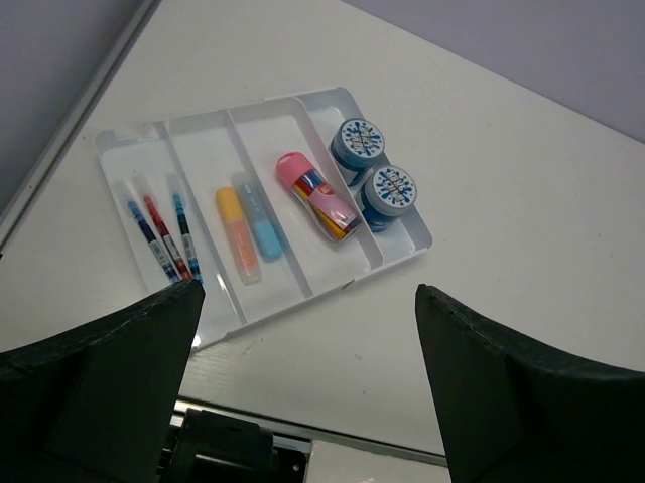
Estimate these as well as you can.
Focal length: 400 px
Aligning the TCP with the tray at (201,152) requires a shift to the left.
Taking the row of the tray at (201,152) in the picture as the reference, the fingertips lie below it.
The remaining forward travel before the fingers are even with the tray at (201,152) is 32 cm.
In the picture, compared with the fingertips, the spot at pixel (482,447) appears lower.
